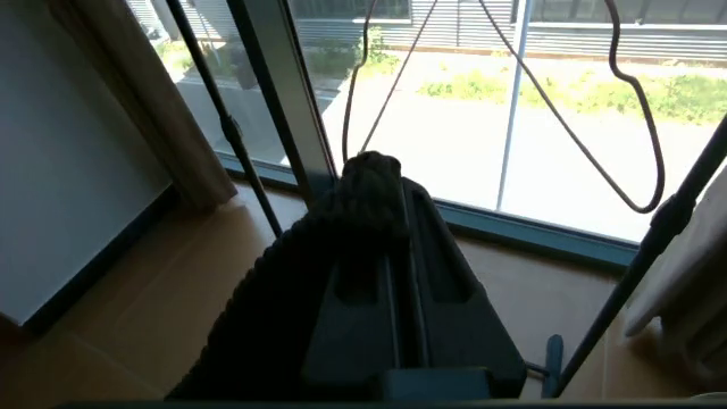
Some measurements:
What distance separates the spot at pixel [148, 270] from the camera? In feet, please. Use a full sentence.
In this image, the depth of the spot at pixel [148, 270] is roughly 5.1 feet.
In this image, which is closer: the spot at pixel [569, 91] or the spot at pixel [98, 46]? Use a full sentence.
Weighing the spot at pixel [569, 91] against the spot at pixel [98, 46] for camera distance, the nearer is the spot at pixel [569, 91].
Is it more than 2.6 feet from the camera to the spot at pixel [641, 317]? Yes or no?
yes
